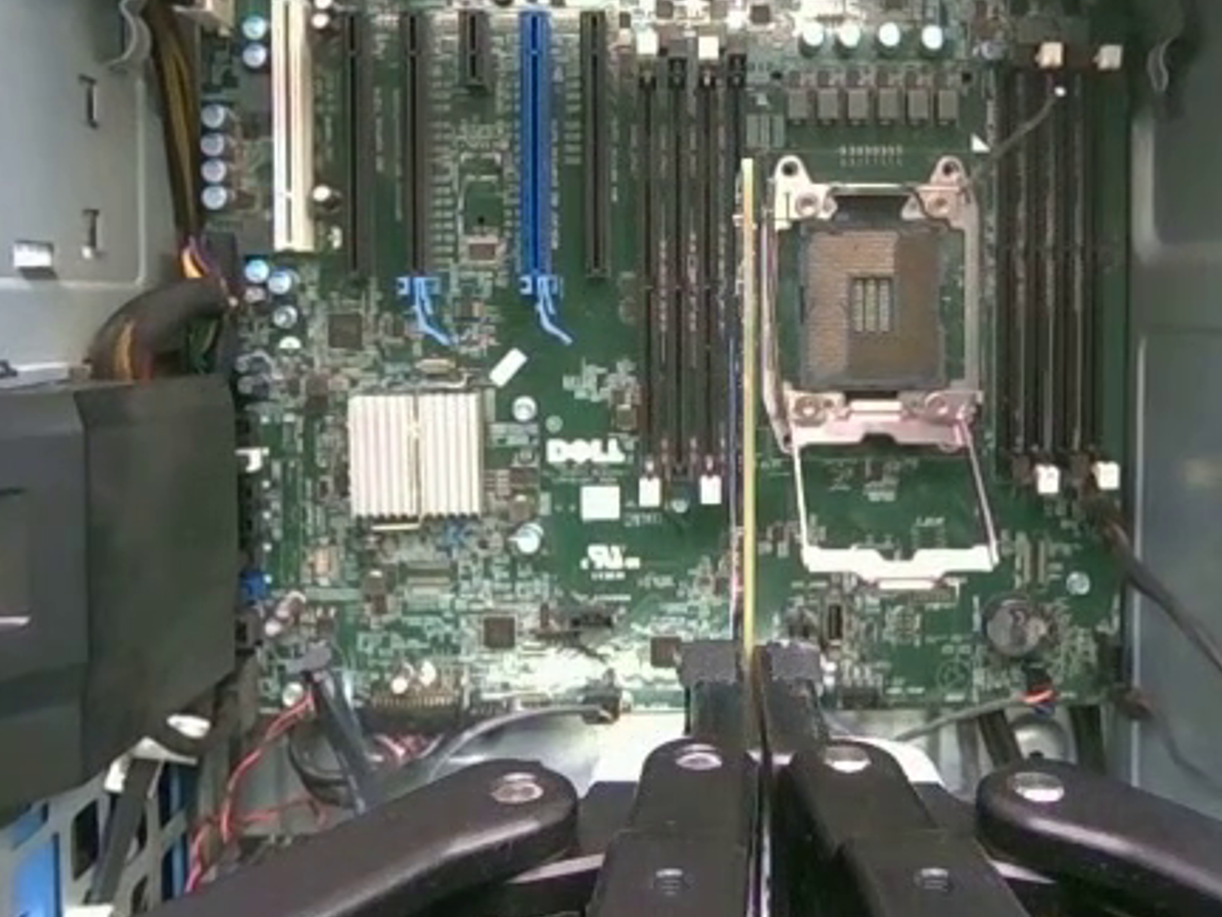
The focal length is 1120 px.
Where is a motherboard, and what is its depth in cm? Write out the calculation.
Position in the image: (677, 222)
Edges: (245, 279), (1125, 267)
Apparent span = √((1125 - 245)² + (279 - 267)²) = 880 px
Physical span ≈ 30.5 cm
Distance = focal length · physical span / apparent span = 1120 · 30.5 / 880 = 38.8 cm
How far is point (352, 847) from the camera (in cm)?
9.2
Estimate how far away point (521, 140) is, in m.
0.381
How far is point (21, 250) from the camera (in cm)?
28.8
